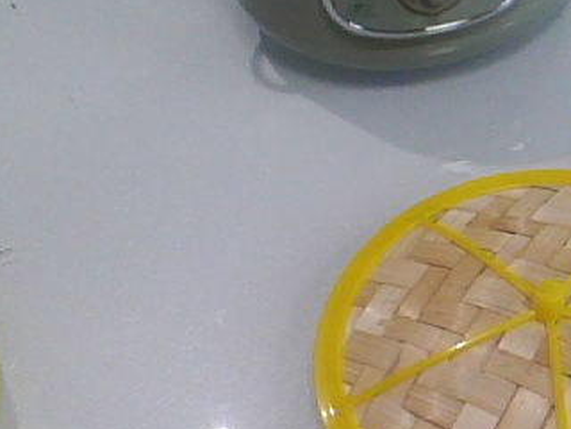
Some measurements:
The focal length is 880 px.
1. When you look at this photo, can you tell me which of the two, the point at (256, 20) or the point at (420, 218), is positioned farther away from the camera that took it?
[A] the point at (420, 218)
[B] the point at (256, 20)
[B] the point at (256, 20)
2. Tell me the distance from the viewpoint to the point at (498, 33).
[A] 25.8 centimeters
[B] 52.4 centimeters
[B] 52.4 centimeters
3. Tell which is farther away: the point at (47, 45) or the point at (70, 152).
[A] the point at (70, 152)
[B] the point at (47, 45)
[B] the point at (47, 45)
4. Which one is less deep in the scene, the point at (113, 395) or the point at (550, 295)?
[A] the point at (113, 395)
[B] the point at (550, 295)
[B] the point at (550, 295)
